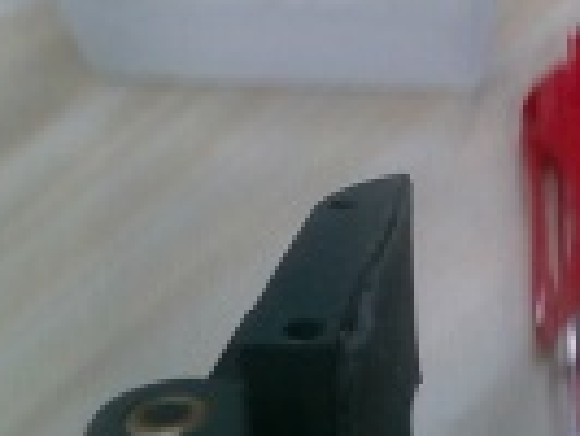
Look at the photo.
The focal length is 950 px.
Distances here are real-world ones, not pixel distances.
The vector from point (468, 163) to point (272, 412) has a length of 3.8 inches.
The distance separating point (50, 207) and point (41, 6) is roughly 1.8 inches.
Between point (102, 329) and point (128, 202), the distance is 0.9 inches.
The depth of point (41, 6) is 7.5 inches.
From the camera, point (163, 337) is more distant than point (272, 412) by 3.1 inches.
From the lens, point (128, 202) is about 6.6 inches away.
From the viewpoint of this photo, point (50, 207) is 6.6 inches away.
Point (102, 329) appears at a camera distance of 6.1 inches.
